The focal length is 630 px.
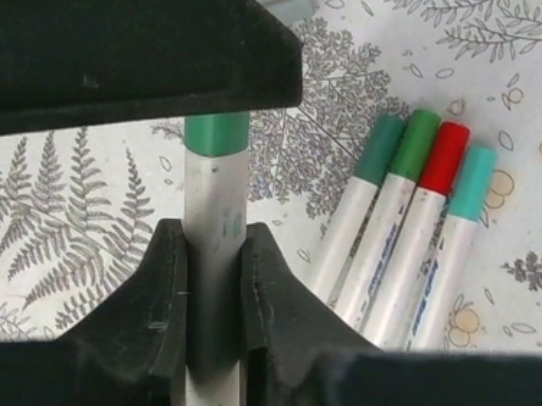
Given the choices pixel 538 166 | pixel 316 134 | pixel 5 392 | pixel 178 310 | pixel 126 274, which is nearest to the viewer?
pixel 5 392

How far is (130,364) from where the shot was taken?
6.9 centimetres

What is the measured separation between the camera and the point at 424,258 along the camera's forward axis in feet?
0.907

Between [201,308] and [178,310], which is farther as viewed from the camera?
[201,308]

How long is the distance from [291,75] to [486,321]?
0.196 metres

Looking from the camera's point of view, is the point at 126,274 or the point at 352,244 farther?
the point at 126,274

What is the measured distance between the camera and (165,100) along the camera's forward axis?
4.07 inches

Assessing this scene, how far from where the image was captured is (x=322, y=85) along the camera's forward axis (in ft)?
0.945

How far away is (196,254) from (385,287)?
158mm

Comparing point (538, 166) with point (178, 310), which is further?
point (538, 166)

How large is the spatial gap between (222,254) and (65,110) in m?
0.048

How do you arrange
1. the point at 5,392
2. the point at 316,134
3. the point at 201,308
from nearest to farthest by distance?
the point at 5,392 → the point at 201,308 → the point at 316,134

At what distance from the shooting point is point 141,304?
0.093 m

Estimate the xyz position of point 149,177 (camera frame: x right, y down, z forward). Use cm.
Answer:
(-6.1, -1.3, 30.8)

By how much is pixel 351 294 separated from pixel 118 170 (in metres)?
0.130

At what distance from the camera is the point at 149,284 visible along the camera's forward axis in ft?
0.332

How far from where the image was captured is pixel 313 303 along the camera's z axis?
98mm

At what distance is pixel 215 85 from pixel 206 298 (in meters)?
0.047

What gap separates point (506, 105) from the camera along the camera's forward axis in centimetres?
27.0

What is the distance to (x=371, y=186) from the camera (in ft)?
0.896

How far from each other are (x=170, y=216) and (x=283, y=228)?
0.185 feet

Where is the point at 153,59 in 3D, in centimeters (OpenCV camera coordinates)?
(-2.0, -2.4, 10.1)

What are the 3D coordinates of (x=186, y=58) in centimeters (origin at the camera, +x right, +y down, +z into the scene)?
(-1.4, -2.4, 10.3)
